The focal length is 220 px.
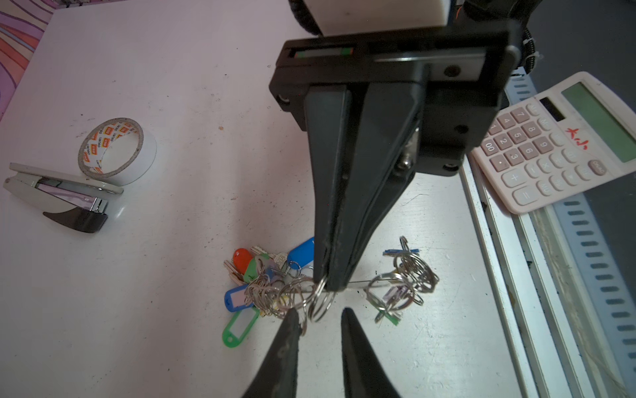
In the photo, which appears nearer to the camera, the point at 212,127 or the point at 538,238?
the point at 538,238

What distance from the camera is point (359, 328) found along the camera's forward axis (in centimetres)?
8.0

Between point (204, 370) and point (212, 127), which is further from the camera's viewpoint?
point (212, 127)

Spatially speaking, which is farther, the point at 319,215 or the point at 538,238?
the point at 538,238

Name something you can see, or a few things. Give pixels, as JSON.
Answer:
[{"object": "small ring", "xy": [324, 305]}]

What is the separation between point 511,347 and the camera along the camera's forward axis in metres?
0.222

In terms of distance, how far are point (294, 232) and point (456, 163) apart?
0.642 feet

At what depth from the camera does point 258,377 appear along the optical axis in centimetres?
6.1

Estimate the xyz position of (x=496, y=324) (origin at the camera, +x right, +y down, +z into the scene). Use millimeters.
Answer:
(181, 124, 229)

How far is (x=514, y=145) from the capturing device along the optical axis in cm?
26.9

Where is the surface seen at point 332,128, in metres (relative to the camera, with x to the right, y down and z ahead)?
(0.005, -0.026, 0.092)

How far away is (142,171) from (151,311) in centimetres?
17.5

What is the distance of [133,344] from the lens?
24.5 cm

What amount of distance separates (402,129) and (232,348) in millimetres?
265

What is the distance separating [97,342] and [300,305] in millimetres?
283

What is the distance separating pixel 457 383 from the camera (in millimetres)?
215

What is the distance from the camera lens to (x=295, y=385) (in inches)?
3.36

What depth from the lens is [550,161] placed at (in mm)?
256
